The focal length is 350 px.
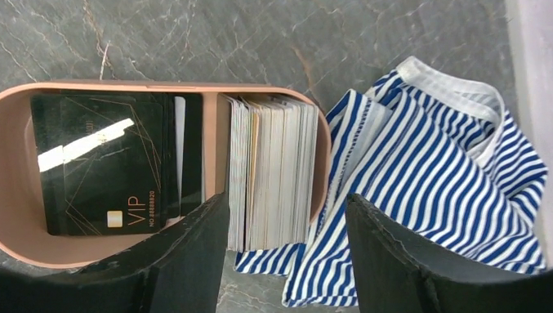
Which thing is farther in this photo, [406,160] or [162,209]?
[406,160]

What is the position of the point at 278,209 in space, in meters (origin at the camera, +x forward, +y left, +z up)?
(0.206, -0.001, -0.031)

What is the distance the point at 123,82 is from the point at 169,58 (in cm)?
3.6

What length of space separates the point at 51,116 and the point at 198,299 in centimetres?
15.7

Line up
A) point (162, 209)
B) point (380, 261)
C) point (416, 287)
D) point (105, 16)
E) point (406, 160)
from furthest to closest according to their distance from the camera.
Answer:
point (406, 160)
point (162, 209)
point (105, 16)
point (380, 261)
point (416, 287)

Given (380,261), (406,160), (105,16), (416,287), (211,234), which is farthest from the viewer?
(406,160)

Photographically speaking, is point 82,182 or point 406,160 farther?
point 406,160

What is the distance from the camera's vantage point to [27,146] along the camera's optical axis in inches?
8.09

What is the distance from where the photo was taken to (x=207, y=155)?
0.24 meters

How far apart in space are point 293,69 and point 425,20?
0.11m

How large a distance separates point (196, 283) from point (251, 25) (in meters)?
0.18

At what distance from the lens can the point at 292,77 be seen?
9.81 inches

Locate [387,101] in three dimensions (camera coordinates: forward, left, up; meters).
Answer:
(0.251, -0.080, 0.039)

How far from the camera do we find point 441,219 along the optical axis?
0.26 meters

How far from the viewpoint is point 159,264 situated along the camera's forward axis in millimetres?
76

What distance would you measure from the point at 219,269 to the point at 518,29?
31.8cm

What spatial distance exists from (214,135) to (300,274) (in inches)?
4.84

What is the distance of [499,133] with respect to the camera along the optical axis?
0.926ft

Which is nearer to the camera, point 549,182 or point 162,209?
point 162,209

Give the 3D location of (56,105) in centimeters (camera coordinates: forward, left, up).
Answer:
(19.9, 12.2, 2.8)

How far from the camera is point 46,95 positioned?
19.7 cm

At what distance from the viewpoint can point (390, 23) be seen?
259 mm

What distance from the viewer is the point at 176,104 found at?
22.4 centimetres
